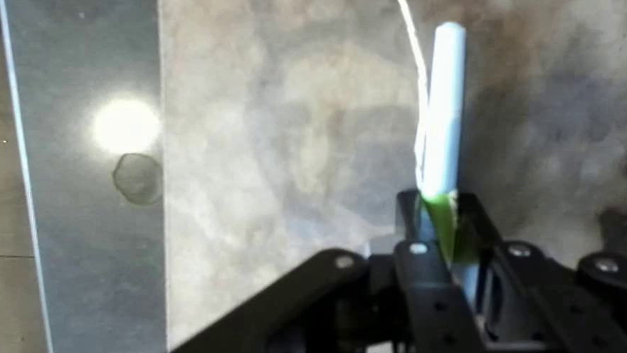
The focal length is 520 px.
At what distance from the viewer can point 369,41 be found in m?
0.154

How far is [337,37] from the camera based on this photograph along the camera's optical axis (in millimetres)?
154

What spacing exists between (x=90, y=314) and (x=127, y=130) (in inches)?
2.77

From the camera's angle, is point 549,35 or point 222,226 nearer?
point 549,35

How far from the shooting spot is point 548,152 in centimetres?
16.3

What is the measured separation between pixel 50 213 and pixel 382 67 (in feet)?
0.387

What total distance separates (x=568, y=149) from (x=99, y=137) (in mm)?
149

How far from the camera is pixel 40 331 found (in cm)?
120.1

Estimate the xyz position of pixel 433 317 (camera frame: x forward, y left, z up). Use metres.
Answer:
(0.094, -0.022, -0.026)

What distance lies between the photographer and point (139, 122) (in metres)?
0.166

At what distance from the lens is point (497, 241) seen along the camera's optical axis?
132mm

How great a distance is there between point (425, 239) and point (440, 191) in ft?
0.097

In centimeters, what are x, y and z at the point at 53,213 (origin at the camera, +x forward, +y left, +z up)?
(17.8, 8.5, -1.2)

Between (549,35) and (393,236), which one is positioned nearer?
(549,35)

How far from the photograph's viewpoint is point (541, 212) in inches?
6.70

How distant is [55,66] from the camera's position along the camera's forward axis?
162 mm

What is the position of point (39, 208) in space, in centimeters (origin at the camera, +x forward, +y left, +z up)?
(17.7, 8.9, -1.0)

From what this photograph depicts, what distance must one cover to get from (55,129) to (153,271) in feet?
0.183

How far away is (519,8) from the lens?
0.149 metres
